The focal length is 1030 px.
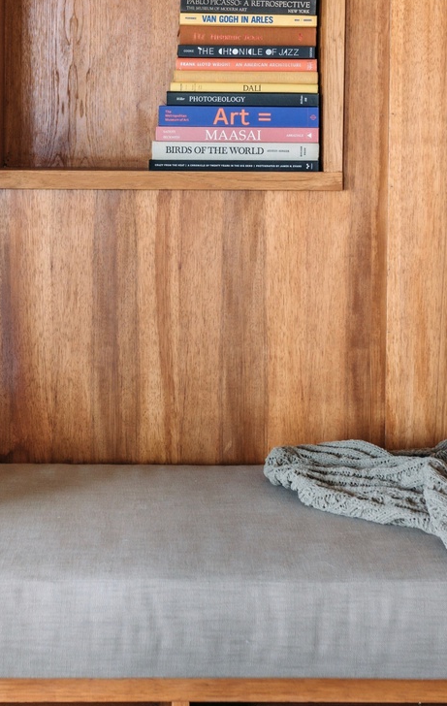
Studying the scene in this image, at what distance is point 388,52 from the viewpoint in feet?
7.26

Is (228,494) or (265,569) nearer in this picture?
(265,569)

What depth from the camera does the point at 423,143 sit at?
2245mm

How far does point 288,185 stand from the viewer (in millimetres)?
2193

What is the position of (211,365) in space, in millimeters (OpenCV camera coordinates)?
(-26, 24, 2290)

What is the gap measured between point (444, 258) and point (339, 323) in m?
0.27

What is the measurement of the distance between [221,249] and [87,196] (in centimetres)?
31

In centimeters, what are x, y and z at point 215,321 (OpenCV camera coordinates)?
(-2, -7, 228)

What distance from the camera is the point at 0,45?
87.4 inches

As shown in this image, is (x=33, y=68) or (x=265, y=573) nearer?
(x=265, y=573)

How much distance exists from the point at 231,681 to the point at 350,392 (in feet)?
2.73

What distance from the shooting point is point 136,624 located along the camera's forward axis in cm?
162

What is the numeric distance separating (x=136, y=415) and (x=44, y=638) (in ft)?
2.42

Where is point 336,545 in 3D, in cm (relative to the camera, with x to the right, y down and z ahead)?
(18, 31, 176)

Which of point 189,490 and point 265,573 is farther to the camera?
point 189,490

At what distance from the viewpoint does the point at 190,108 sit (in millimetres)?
2188

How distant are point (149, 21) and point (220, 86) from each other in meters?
0.27

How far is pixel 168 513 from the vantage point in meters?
1.88

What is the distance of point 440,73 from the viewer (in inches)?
87.4

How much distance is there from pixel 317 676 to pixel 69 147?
1270mm

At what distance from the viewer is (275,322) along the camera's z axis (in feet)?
7.51
